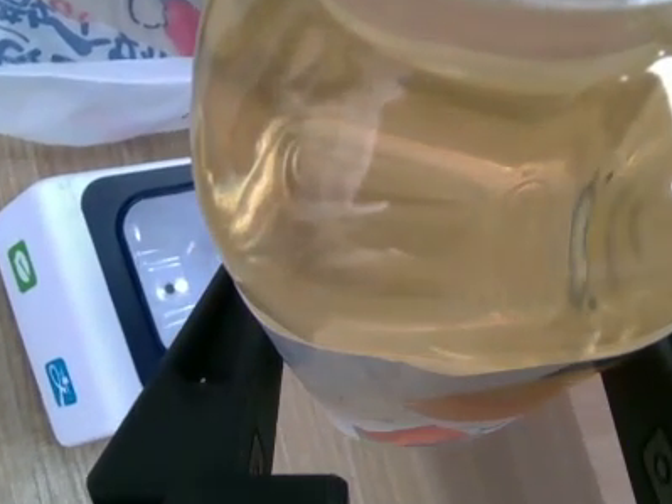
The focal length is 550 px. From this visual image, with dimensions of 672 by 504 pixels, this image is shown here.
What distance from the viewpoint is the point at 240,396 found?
0.08 meters

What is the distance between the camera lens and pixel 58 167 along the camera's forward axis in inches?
10.24

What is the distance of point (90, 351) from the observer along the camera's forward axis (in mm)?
205

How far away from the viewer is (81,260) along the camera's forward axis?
0.21 m

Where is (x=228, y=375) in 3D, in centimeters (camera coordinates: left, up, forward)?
(1.5, -1.8, 8.2)

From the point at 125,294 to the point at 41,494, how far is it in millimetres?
92

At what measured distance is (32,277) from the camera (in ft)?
0.71

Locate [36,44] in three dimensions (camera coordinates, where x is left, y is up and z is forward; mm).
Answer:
(139, 97, 264)

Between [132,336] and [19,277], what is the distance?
55 millimetres

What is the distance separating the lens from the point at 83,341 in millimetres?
206

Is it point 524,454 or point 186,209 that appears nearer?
point 186,209

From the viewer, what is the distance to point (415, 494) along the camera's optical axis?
354 mm

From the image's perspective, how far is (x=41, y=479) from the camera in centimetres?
23.1

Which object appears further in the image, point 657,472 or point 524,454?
point 524,454

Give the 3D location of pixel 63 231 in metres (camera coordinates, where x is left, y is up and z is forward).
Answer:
(0.098, 0.007, 0.206)

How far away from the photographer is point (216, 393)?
0.08 metres

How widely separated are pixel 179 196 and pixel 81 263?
46 mm

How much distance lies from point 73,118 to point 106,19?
11.7 cm

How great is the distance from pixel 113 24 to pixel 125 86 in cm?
12.3

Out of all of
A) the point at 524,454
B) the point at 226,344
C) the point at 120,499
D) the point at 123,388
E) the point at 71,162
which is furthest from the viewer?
the point at 524,454

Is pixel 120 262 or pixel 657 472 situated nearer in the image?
pixel 657 472

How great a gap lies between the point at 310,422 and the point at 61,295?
0.16m

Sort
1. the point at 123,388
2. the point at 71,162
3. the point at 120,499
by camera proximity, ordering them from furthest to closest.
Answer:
1. the point at 71,162
2. the point at 123,388
3. the point at 120,499
